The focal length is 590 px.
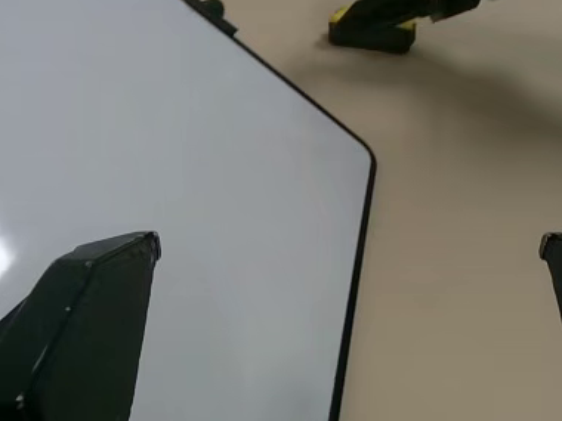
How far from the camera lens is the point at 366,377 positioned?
218mm

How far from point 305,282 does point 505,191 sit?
0.139 meters

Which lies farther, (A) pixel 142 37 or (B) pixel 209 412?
(A) pixel 142 37

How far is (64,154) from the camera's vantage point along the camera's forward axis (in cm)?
19.1

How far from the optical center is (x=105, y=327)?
0.256 ft

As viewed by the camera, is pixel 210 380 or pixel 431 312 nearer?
pixel 210 380

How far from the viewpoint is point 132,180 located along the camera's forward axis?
20.2 cm

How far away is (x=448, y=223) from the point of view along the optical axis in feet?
0.932

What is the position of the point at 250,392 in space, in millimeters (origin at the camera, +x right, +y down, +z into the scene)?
(-9, 58, 186)

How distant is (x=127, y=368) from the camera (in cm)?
8.7

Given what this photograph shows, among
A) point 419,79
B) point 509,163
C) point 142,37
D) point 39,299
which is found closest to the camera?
point 39,299

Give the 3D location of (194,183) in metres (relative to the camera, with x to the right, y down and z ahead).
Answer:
(-0.032, -0.010, 0.220)

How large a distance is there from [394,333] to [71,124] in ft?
0.472

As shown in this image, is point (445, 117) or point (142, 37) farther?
point (445, 117)

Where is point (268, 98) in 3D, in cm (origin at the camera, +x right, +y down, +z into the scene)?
(-0.6, -5.4, 28.2)

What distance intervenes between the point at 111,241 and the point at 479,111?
32.1 cm

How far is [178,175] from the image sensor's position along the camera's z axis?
217 mm

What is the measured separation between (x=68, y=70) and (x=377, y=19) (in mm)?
282

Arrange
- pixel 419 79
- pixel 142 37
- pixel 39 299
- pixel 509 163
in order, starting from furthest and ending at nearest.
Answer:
pixel 419 79
pixel 509 163
pixel 142 37
pixel 39 299

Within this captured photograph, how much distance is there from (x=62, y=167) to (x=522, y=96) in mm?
305

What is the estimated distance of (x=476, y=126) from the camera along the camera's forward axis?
354 millimetres

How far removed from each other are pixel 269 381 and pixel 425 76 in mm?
282

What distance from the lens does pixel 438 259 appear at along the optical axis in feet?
0.867
